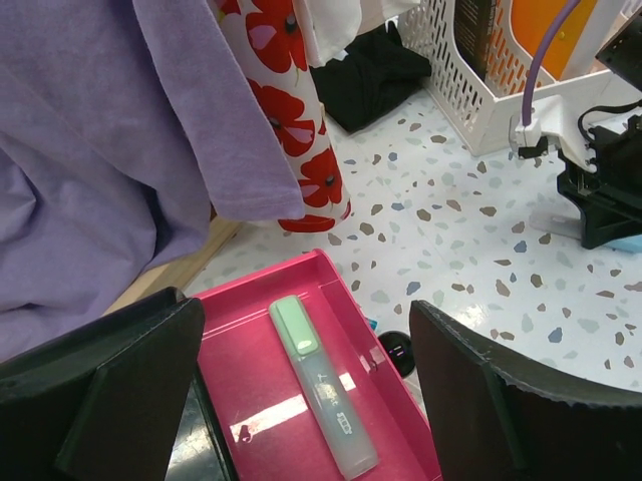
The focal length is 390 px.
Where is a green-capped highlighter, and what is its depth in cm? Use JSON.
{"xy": [346, 436], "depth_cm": 22.3}
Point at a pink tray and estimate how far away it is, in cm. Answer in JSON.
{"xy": [275, 440], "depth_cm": 23.1}
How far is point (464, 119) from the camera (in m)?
0.51
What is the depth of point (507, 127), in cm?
48.1
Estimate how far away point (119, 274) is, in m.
0.37
